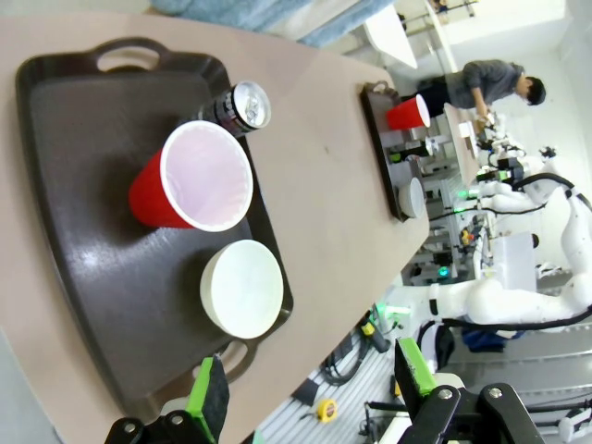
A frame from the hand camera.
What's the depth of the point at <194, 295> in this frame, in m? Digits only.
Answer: 0.374
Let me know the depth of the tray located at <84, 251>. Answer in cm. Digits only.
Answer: 27.6
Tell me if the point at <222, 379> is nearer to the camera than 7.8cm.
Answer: no
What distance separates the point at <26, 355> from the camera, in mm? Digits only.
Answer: 211
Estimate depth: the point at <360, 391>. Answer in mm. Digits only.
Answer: 928
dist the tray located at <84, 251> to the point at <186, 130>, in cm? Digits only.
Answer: 15.1
